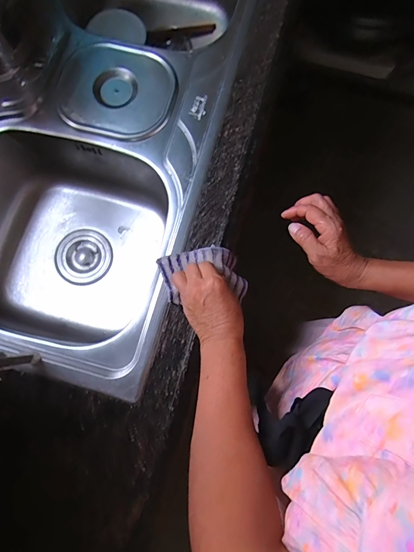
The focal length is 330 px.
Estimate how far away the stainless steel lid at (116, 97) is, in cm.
54.4
